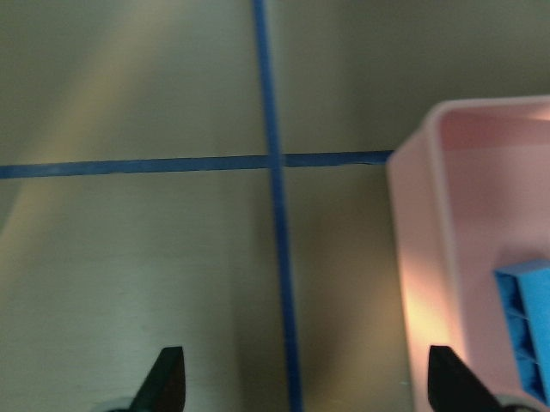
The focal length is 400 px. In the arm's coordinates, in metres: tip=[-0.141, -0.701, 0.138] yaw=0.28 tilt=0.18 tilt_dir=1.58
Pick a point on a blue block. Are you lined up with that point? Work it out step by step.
Blue block: pixel (524, 282)
Where the gripper would land: (286, 294)
Gap right in the picture ≈ 0.161 m
Gap up in the picture ≈ 0.009 m
Picture right, in the arm's axes = (cos(yaw), sin(yaw)) = (cos(0.28), sin(0.28)) = (0.961, 0.276)
Picture up, in the arm's axes = (-sin(yaw), cos(yaw)) = (-0.276, 0.961)
Move = gap right × picture right + gap up × picture up = 0.161 × (0.961, 0.276) + 0.009 × (-0.276, 0.961) = (0.152, 0.053) m
Target = tip + move = (-0.141, -0.701) + (0.152, 0.053) = (0.011, -0.648) m
Distance to move = √(0.152² + 0.053²) = 0.161 m
Lined up (within 0.02 m)? 0.161 ≥ 0.02, so no
